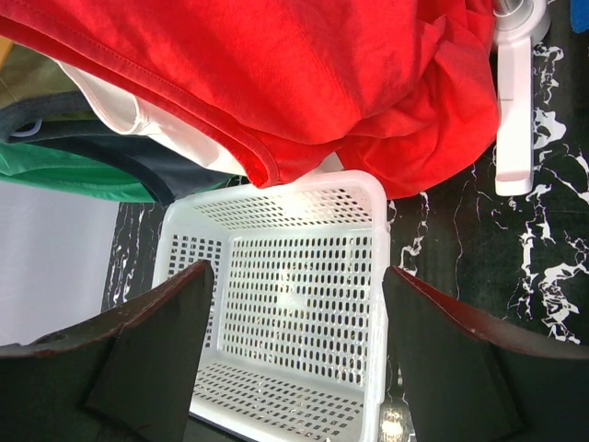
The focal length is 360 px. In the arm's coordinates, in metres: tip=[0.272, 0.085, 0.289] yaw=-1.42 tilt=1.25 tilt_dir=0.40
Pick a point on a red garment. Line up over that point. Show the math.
Red garment: pixel (379, 82)
Where the gripper would land: (462, 307)
Error right in the picture ≈ 0.001 m
Error up in the picture ≈ 0.164 m
Picture right, in the arm's axes = (cos(yaw), sin(yaw)) = (cos(-1.42), sin(-1.42)) = (0.150, -0.989)
Picture up, in the arm's axes = (-sin(yaw), cos(yaw)) = (0.989, 0.150)
Move = error right × picture right + error up × picture up = 0.001 × (0.150, -0.989) + 0.164 × (0.989, 0.150) = (0.162, 0.024) m
Goal = tip + move = (0.272, 0.085) + (0.162, 0.024) = (0.434, 0.109) m
Length of the move = √(0.162² + 0.024²) = 0.164 m
Lined up to begin with (within 0.02 m)? 0.164 ≥ 0.02, so no
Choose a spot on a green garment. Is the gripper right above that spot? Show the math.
Green garment: pixel (29, 165)
Where the gripper would land: (462, 307)
Error right in the picture ≈ -0.325 m
Error up in the picture ≈ 0.141 m
Picture right, in the arm's axes = (cos(yaw), sin(yaw)) = (cos(-1.42), sin(-1.42)) = (0.150, -0.989)
Picture up, in the arm's axes = (-sin(yaw), cos(yaw)) = (0.989, 0.150)
Move = error right × picture right + error up × picture up = -0.325 × (0.150, -0.989) + 0.141 × (0.989, 0.150) = (0.091, 0.343) m
Goal = tip + move = (0.272, 0.085) + (0.091, 0.343) = (0.363, 0.428) m
Length of the move = √(0.091² + 0.343²) = 0.355 m
Lined up (within 0.02 m)? 0.355 ≥ 0.02, so no
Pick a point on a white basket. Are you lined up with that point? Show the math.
White basket: pixel (291, 370)
Where the gripper would land: (462, 307)
Error right in the picture ≈ -0.217 m
Error up in the picture ≈ -0.068 m
Picture right, in the arm's axes = (cos(yaw), sin(yaw)) = (cos(-1.42), sin(-1.42)) = (0.150, -0.989)
Picture up, in the arm's axes = (-sin(yaw), cos(yaw)) = (0.989, 0.150)
Move = error right × picture right + error up × picture up = -0.217 × (0.150, -0.989) + (-0.068) × (0.989, 0.150) = (-0.100, 0.204) m
Goal = tip + move = (0.272, 0.085) + (-0.100, 0.204) = (0.172, 0.289) m
Length of the move = √((-0.100)² + 0.204²) = 0.227 m
Lined up (within 0.02 m)? 0.227 ≥ 0.02, so no
